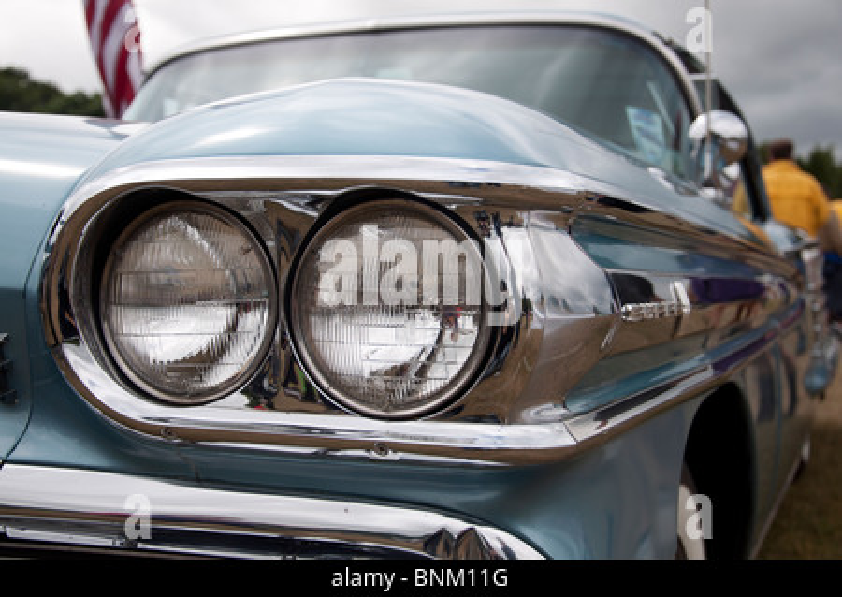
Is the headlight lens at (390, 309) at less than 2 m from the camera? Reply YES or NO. YES
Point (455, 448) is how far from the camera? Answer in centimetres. 76.1 cm
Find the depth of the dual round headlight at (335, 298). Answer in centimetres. 80.4 cm
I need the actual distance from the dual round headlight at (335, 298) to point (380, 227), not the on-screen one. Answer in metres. 0.064 m
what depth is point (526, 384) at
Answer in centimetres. 76.5 cm
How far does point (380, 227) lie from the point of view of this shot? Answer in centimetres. 79.5 cm
